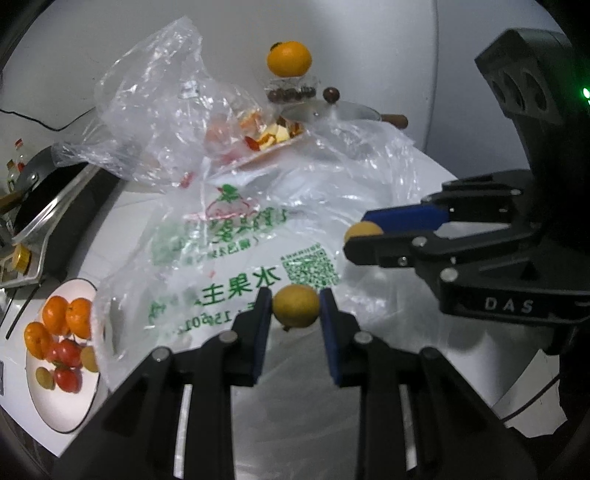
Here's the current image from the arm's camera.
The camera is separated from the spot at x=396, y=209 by 13.6 centimeters.
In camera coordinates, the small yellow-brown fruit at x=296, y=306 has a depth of 10.6 centimeters.
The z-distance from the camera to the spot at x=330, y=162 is 20.4 centimeters.
